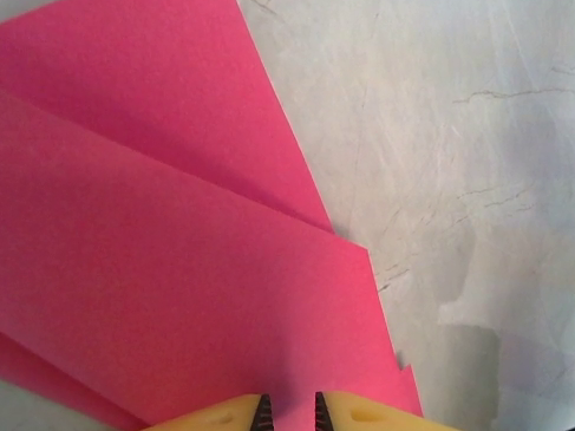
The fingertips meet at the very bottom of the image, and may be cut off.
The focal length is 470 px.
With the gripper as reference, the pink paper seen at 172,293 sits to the left.
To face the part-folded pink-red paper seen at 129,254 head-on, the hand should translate 3 cm left and 4 cm up.
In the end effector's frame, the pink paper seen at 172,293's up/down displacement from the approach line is 3 cm up.
